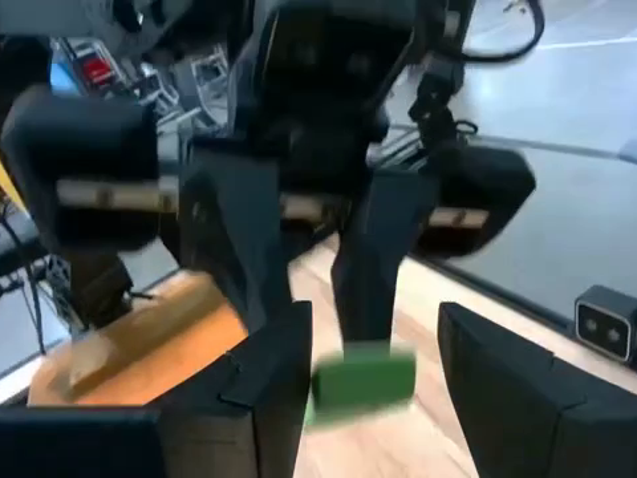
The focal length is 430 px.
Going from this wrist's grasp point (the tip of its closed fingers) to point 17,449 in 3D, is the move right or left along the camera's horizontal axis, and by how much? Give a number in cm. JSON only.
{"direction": "left", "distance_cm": 4.0}

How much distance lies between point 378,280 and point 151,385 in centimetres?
47.2

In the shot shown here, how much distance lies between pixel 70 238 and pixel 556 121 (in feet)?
8.639

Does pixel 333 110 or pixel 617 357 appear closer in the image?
pixel 333 110

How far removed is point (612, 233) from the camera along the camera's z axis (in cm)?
150.3

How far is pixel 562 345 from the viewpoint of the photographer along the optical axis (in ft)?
1.192

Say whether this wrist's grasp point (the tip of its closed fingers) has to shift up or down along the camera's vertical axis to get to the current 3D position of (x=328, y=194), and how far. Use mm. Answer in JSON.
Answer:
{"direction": "up", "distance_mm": 37}

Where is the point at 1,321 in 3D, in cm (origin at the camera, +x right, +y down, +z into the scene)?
(-222.8, 58.5, 309.4)

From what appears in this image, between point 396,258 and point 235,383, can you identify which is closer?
point 235,383

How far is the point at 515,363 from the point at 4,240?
101.8 centimetres

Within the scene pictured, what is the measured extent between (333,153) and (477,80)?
11.807 feet

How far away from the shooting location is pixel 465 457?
12.62 inches

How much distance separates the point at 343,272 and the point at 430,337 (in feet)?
1.000

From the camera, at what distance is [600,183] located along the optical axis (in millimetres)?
1765

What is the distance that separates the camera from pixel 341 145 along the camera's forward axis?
6.40 inches

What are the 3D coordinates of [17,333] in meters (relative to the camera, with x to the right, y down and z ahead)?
(-1.941, 0.614, 2.833)

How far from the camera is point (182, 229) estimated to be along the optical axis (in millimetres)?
148

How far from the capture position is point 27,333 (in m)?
2.780

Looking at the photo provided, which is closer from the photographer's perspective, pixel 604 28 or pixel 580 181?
pixel 580 181

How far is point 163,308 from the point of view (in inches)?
23.59

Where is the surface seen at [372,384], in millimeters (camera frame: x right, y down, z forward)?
(11, 30, 88)

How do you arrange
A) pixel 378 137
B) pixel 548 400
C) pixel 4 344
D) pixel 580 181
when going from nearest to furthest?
pixel 548 400, pixel 378 137, pixel 580 181, pixel 4 344

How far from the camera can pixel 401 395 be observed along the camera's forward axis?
8.9 cm

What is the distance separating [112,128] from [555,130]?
2.529 meters

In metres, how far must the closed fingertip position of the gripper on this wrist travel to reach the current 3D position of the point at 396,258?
0.041

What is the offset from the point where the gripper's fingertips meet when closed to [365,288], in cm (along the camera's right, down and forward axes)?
(0.0, -0.4, 2.9)

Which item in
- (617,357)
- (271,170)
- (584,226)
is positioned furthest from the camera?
(584,226)
